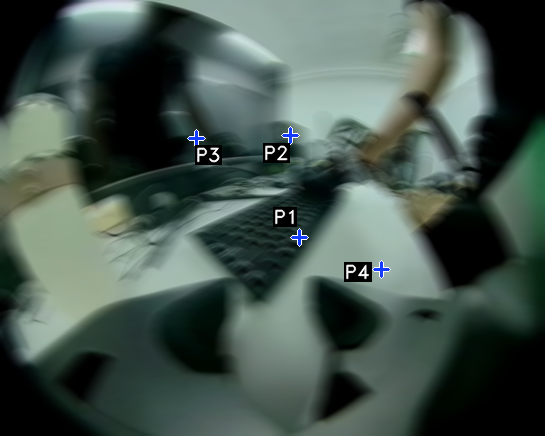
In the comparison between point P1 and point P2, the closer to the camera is point P1.
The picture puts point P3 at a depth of 199 mm.
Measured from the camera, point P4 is 120 mm away.
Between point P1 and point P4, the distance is 111 mm.
